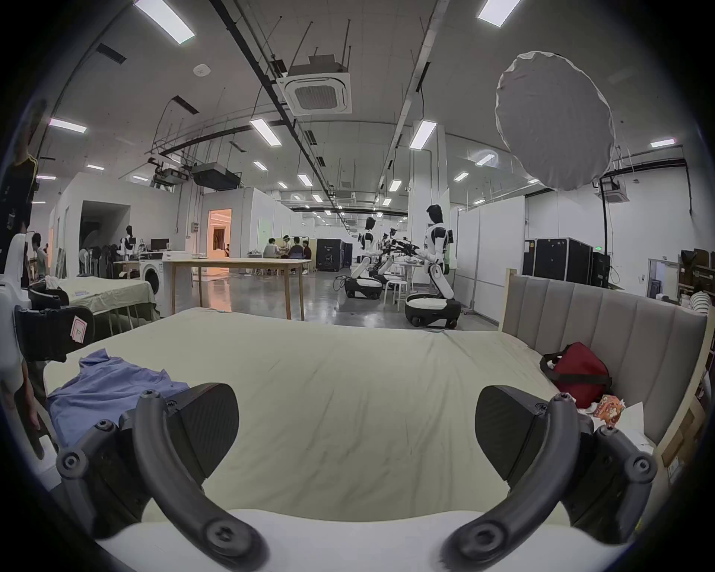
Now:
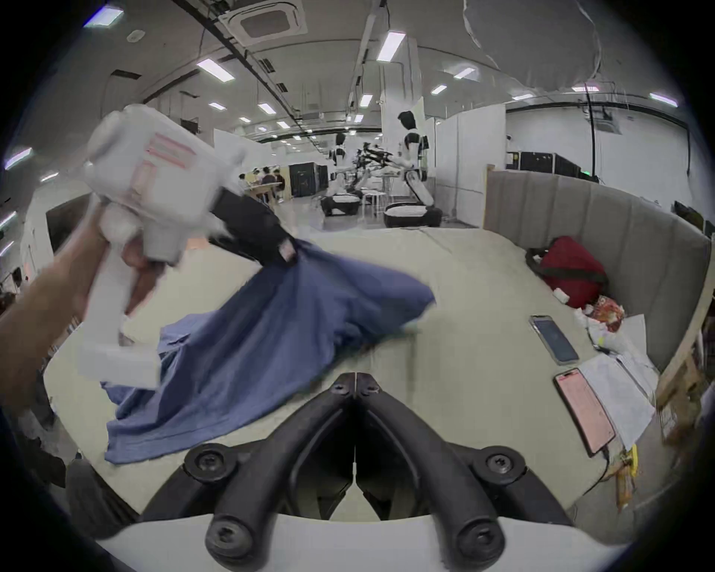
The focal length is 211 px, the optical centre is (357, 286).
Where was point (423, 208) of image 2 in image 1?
[444, 301]
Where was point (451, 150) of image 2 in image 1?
[472, 242]
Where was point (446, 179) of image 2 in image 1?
[466, 270]
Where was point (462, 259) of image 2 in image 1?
[484, 368]
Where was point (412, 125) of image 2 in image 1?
[439, 219]
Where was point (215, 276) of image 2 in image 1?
[251, 355]
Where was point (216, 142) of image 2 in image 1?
[254, 201]
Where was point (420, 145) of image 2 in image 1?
[445, 239]
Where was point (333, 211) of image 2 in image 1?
[355, 293]
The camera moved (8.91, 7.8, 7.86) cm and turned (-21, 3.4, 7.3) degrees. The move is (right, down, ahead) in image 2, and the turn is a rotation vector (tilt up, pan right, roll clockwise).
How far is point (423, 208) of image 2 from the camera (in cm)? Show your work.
Same point in image 1: (444, 301)
Lens distortion: small
Corrected for the turn = (444, 301) rotated by (21, -3.4, -7.3) degrees = (430, 211)
Shift in x = 430 - 423 = 7 px, too small to triangulate
Depth ~ 231.0 cm
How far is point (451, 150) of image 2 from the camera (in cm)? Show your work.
Same point in image 1: (472, 242)
Lens distortion: too large to triangulate
Depth ~ 271.2 cm
